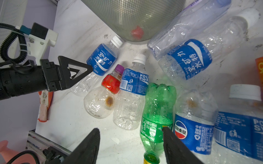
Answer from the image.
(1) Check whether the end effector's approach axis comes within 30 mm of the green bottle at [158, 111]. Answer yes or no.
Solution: No.
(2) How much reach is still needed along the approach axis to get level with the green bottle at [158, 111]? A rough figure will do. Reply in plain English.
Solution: That'd be 67 mm.
